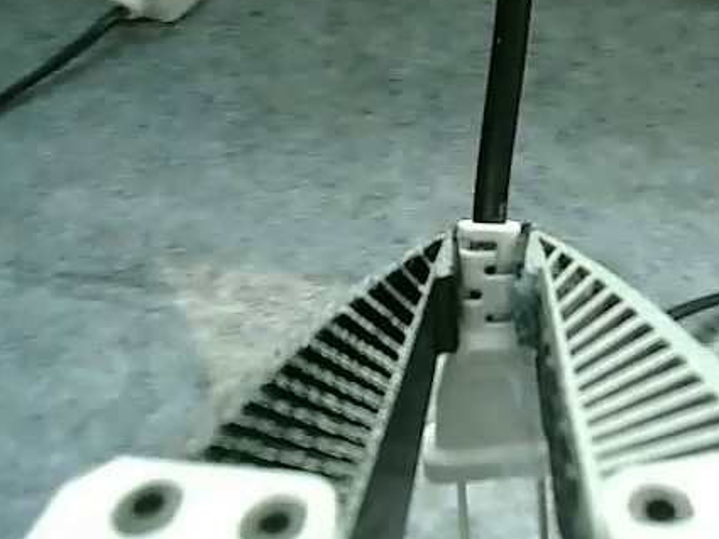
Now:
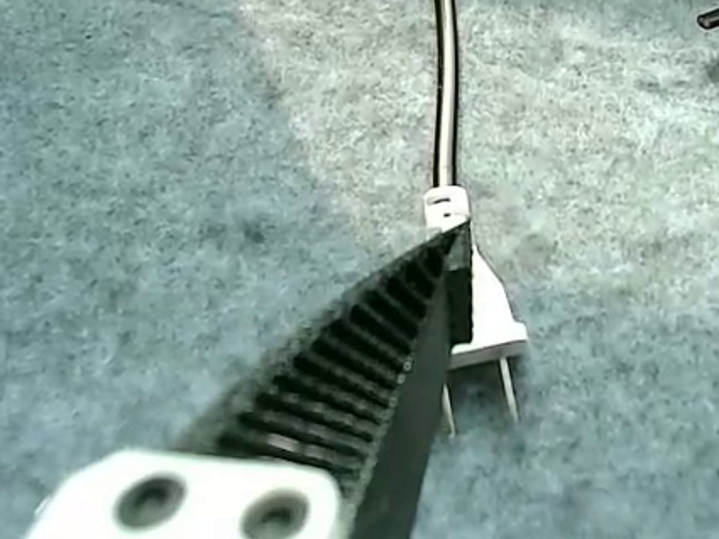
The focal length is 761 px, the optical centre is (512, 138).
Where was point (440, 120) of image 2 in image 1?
hidden
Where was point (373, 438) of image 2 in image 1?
on the gripper
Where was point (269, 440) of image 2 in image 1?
on the gripper
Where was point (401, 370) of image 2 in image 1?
on the gripper
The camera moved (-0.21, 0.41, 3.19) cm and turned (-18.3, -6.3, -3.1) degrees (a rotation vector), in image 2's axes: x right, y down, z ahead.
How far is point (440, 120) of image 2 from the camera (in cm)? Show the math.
Same point in image 1: hidden, so can't triangulate
Depth by eye ≈ 18.1 cm
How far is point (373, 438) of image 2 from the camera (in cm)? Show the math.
Same point in image 1: it moves with the camera, so can't triangulate
Depth by eye ≈ 8.6 cm
